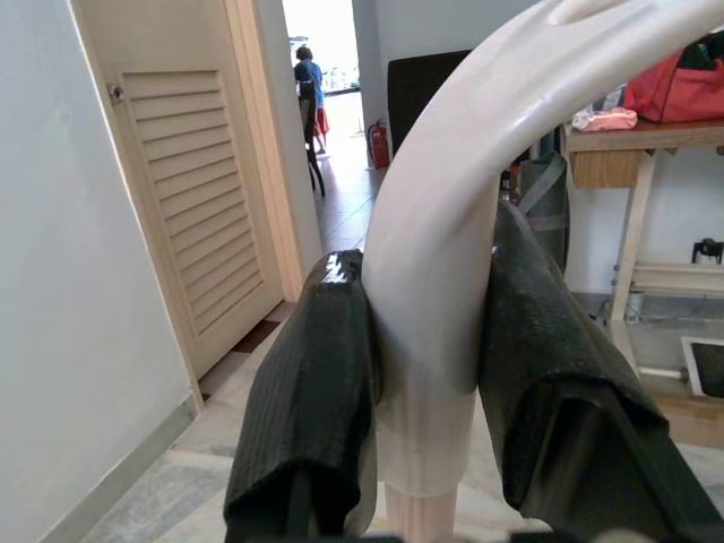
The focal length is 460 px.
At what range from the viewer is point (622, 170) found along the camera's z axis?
1001 millimetres

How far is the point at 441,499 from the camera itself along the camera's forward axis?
0.117 m

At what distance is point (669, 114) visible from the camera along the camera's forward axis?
1008 mm

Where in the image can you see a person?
[316,75]

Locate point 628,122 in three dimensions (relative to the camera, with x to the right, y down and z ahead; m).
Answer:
(0.572, -0.306, 0.994)

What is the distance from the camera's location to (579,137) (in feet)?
3.287

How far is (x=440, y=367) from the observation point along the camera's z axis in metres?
0.076

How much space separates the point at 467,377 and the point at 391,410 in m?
0.016

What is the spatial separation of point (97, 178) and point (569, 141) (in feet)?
3.408

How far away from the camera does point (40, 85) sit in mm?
896

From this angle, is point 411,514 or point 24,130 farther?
point 24,130

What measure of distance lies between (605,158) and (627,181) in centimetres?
6.9

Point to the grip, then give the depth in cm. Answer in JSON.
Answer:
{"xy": [436, 259], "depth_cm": 6.4}

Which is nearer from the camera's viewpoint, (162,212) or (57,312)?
(57,312)

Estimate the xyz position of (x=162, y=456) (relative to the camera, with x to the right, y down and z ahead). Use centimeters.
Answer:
(-52.4, 50.0, 119.2)

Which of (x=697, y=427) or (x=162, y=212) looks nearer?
(x=697, y=427)

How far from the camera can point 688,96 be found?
0.986 metres

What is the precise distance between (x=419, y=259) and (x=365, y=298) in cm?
1.3

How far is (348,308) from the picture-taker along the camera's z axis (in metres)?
0.069
